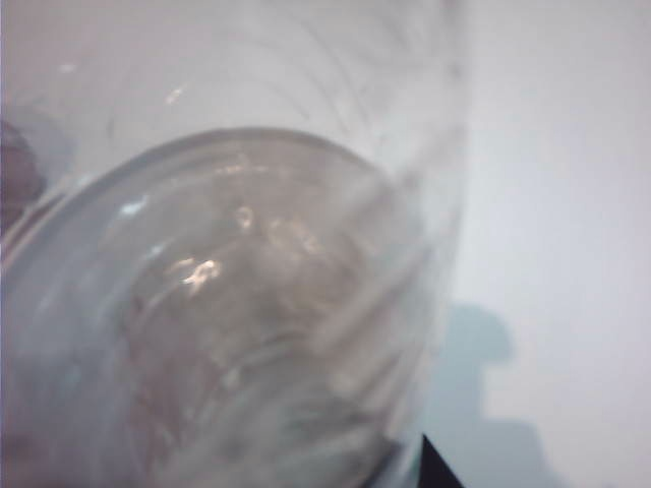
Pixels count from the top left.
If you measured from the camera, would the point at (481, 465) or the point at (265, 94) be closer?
the point at (481, 465)
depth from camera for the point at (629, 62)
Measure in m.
0.270 meters
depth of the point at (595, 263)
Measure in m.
0.233 meters
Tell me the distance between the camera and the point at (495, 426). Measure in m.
0.212 meters
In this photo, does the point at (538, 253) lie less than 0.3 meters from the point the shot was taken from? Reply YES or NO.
YES
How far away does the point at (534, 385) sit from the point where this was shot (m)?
0.217 meters
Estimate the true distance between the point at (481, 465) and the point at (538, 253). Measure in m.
0.105 meters
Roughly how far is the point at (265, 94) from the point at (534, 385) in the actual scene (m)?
0.294 meters
